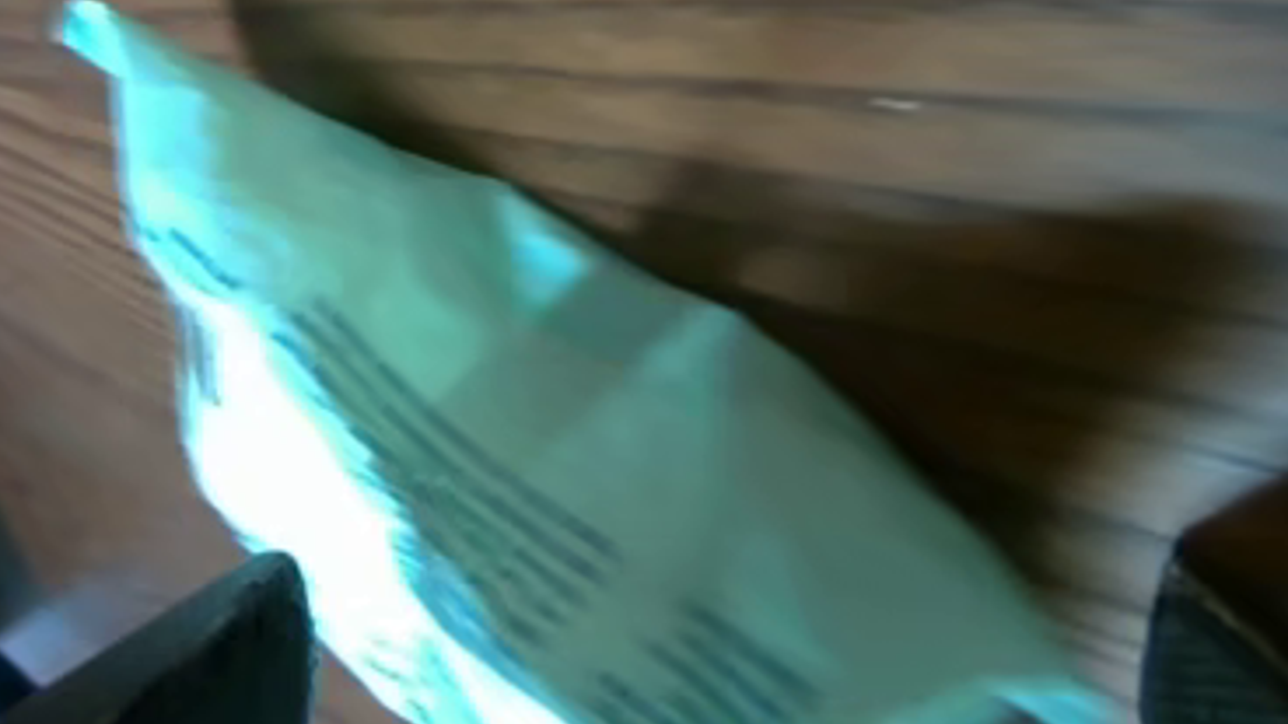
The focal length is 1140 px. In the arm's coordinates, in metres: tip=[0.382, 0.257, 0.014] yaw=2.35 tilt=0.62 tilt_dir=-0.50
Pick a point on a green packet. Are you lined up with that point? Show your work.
Green packet: at (652, 589)
Where the gripper would land if it went straight down: (722, 617)
Error right in the image ≈ -0.005 m
Error up in the image ≈ 0.004 m
Image right, in the arm's axes = (cos(yaw), sin(yaw)) = (cos(2.35), sin(2.35)) = (-0.703, 0.711)
Image up, in the arm's axes = (-sin(yaw), cos(yaw)) = (-0.711, -0.703)
Move = error right × image right + error up × image up = -0.005 × (-0.703, 0.711) + 0.004 × (-0.711, -0.703) = (0.001, -0.006) m
Goal = tip + move = (0.382, 0.257) + (0.001, -0.006) = (0.383, 0.251) m
Length of the move = √(0.001² + (-0.006)²) = 0.006 m
Lined up (within 0.02 m)? 0.006 < 0.02, so yes
